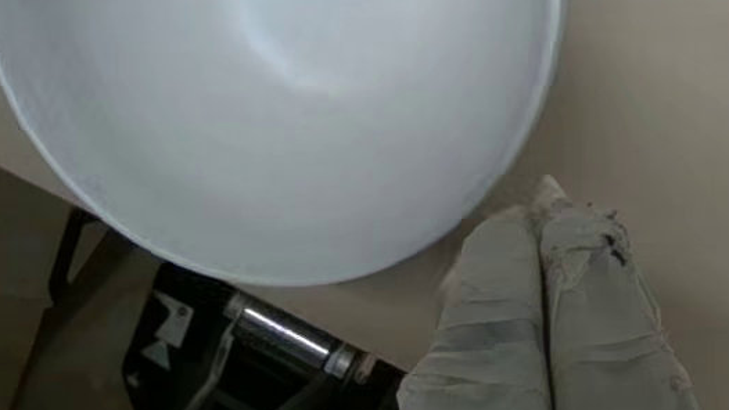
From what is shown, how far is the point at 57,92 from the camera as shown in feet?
0.635

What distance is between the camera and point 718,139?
21.0 cm

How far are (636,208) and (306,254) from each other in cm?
8.7

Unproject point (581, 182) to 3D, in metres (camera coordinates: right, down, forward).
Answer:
(0.055, -0.006, 0.221)

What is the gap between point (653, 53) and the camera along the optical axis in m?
0.210

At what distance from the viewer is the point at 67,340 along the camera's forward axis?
42.97 inches

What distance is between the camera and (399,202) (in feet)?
0.624

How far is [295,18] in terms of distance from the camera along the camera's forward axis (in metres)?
0.229

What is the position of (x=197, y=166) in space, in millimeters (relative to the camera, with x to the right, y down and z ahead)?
(-36, -8, 206)

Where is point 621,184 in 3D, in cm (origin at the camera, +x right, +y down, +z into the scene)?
(6.5, -0.5, 21.9)

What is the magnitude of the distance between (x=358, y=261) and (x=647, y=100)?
8.6cm

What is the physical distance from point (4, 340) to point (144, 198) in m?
1.413

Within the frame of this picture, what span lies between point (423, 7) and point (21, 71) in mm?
92

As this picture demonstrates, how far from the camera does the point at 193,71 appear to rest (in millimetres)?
216

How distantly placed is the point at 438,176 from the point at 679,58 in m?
0.068

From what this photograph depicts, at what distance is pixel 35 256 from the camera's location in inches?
56.62

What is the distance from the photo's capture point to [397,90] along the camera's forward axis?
0.742 feet
